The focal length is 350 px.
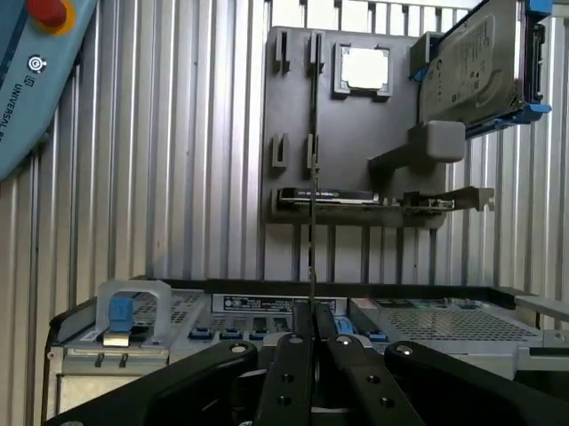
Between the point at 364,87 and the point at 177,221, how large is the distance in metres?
0.250

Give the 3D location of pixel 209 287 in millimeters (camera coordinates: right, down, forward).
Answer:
(-79, 75, 370)

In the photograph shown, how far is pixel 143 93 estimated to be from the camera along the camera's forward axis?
0.377 m

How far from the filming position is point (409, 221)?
40.0cm

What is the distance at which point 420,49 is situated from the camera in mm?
371

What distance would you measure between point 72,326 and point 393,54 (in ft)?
1.289

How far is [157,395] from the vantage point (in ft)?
0.264

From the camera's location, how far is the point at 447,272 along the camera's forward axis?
0.407 meters

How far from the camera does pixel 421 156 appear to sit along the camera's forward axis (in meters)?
0.268

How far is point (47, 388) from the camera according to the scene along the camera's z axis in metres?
0.207

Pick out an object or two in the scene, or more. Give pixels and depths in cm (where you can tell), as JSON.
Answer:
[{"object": "teach pendant", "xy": [36, 80], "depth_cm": 33.1}, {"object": "holder", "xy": [293, 178], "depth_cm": 38.3}, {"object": "ram", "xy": [312, 223]}]

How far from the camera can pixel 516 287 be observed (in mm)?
413

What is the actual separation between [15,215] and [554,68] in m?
0.642

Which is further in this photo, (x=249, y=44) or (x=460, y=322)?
(x=249, y=44)

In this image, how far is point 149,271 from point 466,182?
37.5 centimetres

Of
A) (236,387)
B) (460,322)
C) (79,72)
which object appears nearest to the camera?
(236,387)

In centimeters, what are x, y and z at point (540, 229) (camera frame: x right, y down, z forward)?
(31.1, 1.5, 42.0)

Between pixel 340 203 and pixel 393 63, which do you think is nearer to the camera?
pixel 340 203
